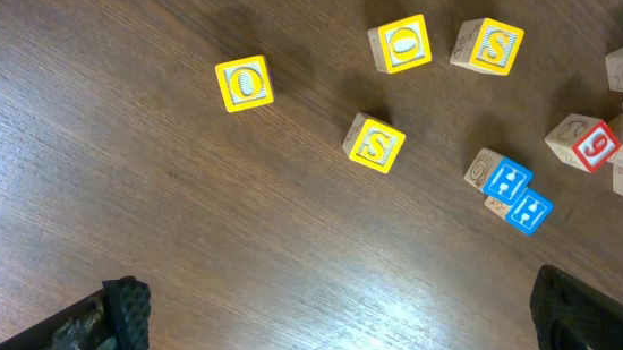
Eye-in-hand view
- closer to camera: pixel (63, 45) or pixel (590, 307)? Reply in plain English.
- Pixel (590, 307) is closest.
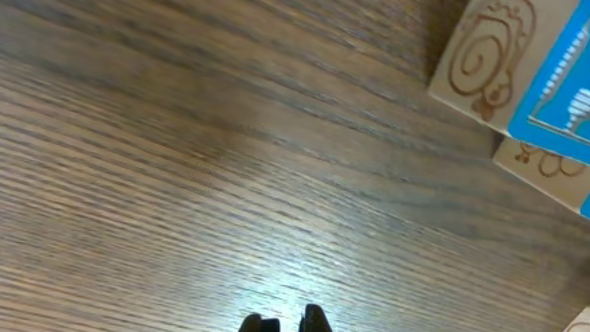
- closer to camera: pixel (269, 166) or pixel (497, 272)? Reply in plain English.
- Pixel (269, 166) is closest.
